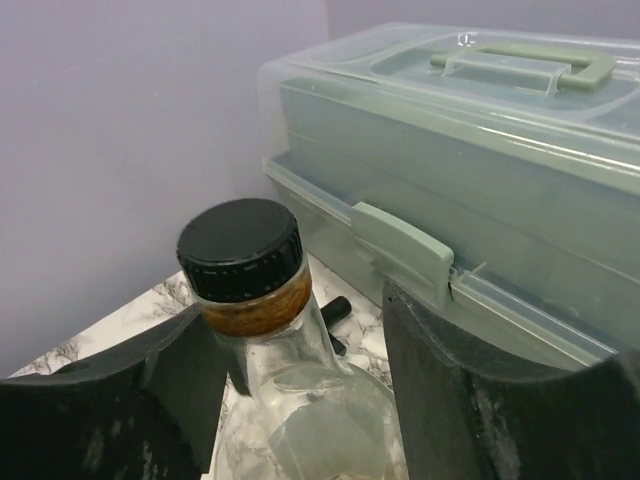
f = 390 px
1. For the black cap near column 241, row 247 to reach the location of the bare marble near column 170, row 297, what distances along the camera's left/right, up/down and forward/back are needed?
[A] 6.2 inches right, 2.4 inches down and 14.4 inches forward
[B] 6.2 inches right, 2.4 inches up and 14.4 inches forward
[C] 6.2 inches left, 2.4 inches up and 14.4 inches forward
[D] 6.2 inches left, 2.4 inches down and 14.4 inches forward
D
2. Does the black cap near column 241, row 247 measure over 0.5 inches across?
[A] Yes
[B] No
A
